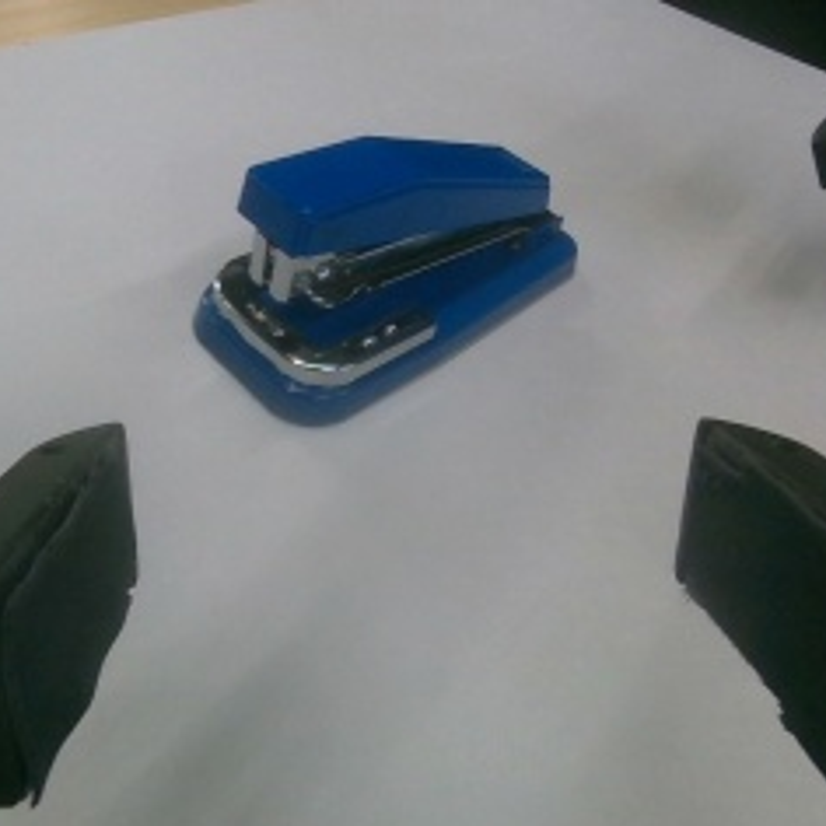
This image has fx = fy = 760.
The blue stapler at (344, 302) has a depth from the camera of 0.201 meters.
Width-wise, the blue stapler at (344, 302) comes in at 0.067 meters.
